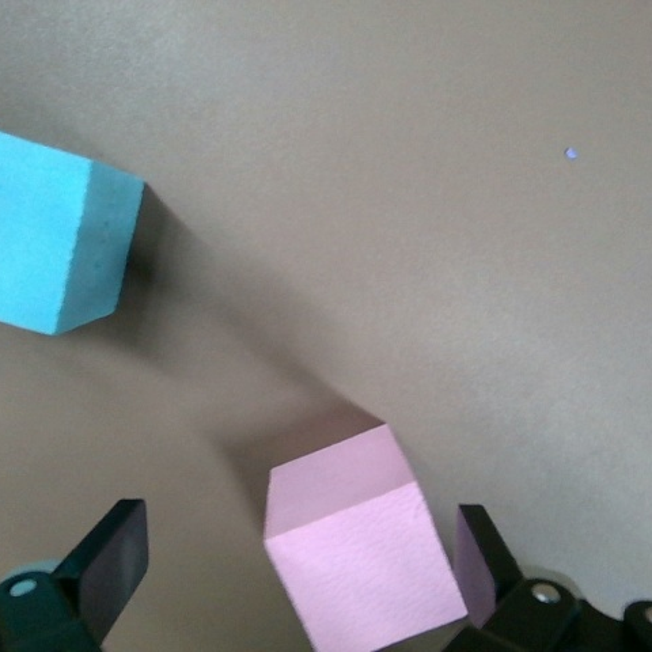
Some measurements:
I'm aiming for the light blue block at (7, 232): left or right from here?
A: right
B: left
B
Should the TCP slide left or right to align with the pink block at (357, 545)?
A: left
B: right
B
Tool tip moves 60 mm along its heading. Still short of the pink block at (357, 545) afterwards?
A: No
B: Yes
A
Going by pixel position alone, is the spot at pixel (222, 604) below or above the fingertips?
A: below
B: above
A
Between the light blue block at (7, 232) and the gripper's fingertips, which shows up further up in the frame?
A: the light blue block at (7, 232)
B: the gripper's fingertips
A
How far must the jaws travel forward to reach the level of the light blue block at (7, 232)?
11 mm
